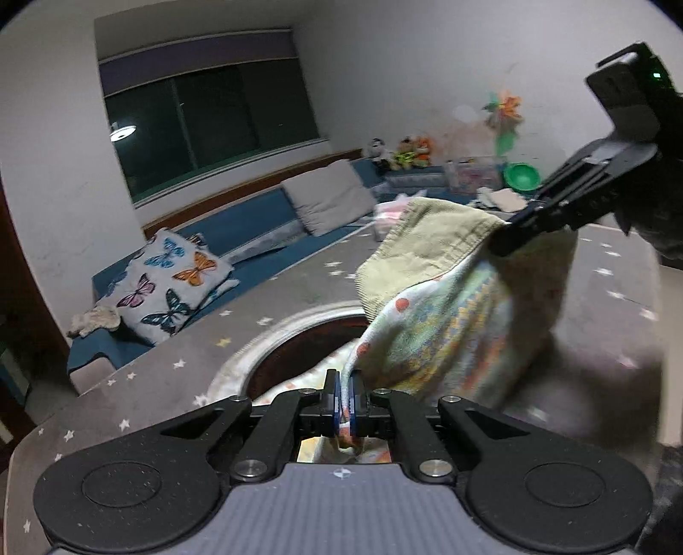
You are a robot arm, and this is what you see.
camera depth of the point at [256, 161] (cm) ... 247
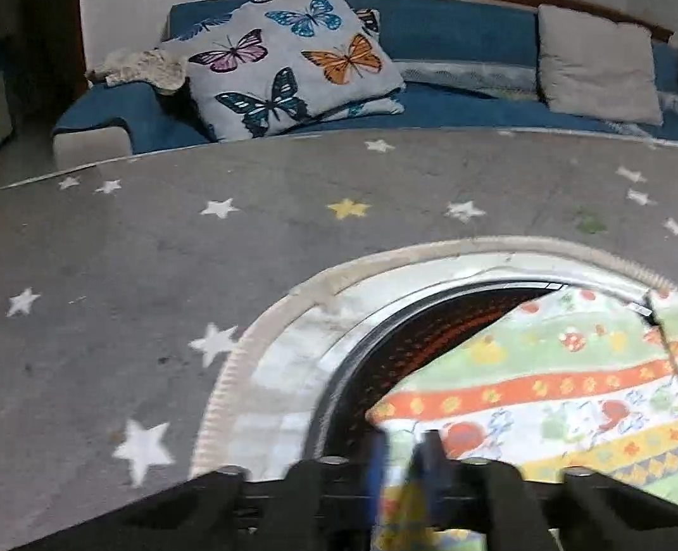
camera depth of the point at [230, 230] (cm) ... 28
